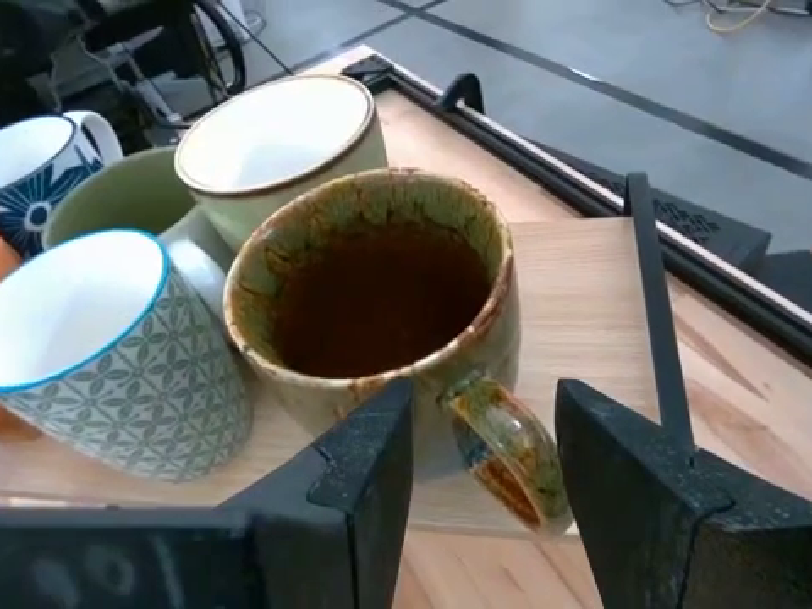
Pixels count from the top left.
Question: Viewing the camera frame correctly, on which side of the gripper is the blue-rimmed mug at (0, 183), left or right?
Answer: left

Question: To extend this photo's scene beyond the blue-rimmed mug, continuing away from the gripper, should I add canvas on the left or right edge?
Answer: left

